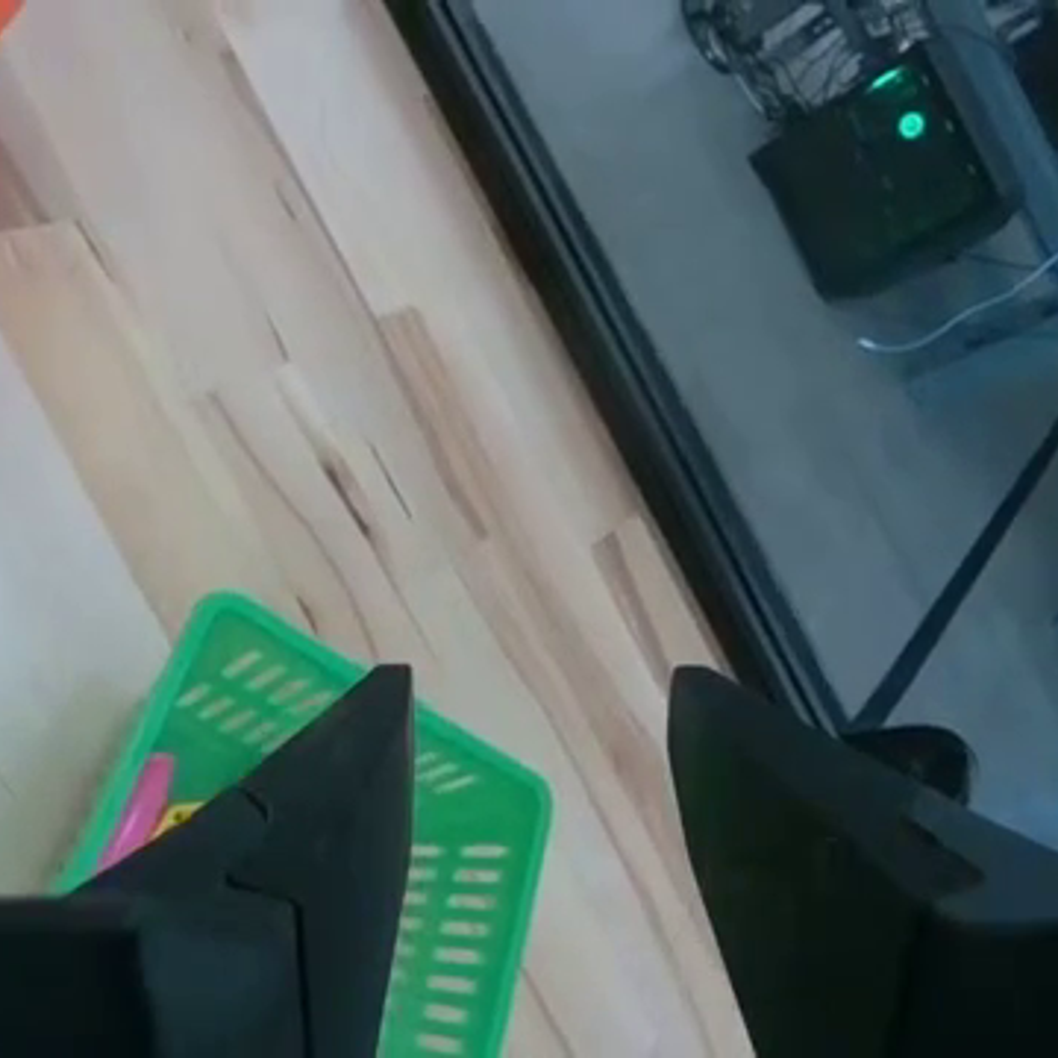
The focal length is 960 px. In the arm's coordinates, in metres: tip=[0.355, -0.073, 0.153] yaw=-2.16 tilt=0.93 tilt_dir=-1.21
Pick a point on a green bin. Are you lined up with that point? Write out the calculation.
Green bin: at (445, 883)
Where the gripper would land if lowered straight down: (69, 793)
Gap right in the picture ~ 0.094 m
Gap up in the picture ~ -0.020 m
Picture right, in the arm's axes = (cos(yaw), sin(yaw)) = (cos(-2.16), sin(-2.16)) = (-0.556, -0.831)
Picture up, in the arm's axes = (-sin(yaw), cos(yaw)) = (0.831, -0.556)
Move = gap right * picture right + gap up * picture up = 0.094 * (-0.556, -0.831) + (-0.020) * (0.831, -0.556) = (-0.069, -0.067) m
Target = tip + move = (0.355, -0.073) + (-0.069, -0.067) = (0.286, -0.140) m
Distance to move = sqrt((-0.069)**2 + (-0.067)**2) = 0.096 m
Lined up (within 0.02 m)? 0.096 >= 0.02, so no
